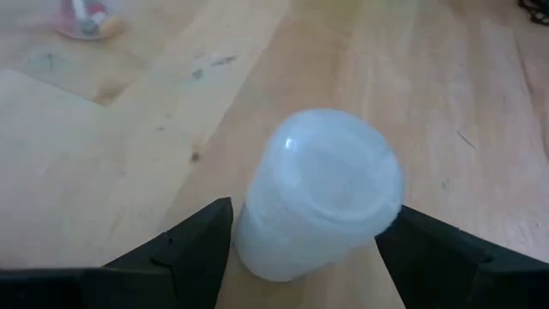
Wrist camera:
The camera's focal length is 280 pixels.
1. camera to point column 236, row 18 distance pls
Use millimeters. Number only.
175
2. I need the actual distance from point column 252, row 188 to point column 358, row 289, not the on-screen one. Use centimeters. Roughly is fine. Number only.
6
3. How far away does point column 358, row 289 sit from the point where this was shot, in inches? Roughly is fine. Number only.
4
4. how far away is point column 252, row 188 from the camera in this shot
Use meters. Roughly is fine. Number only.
0.09
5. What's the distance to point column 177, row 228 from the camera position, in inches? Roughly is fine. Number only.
3
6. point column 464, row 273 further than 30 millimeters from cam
yes
